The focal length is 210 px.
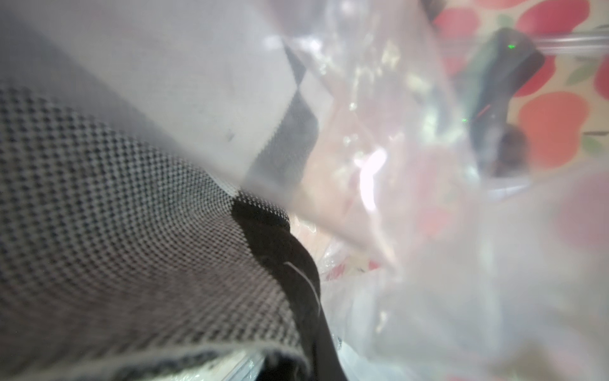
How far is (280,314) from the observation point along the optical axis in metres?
0.06

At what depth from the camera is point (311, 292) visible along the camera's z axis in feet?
0.22

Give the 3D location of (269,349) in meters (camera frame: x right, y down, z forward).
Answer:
(-0.008, 0.037, 0.051)

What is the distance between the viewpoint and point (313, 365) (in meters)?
0.06

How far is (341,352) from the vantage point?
0.25 meters

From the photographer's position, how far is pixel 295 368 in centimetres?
5.5

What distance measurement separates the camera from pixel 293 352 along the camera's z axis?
0.178ft

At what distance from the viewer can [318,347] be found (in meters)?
0.07

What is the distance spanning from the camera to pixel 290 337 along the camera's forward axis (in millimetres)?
55

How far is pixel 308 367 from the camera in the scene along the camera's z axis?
0.06 metres
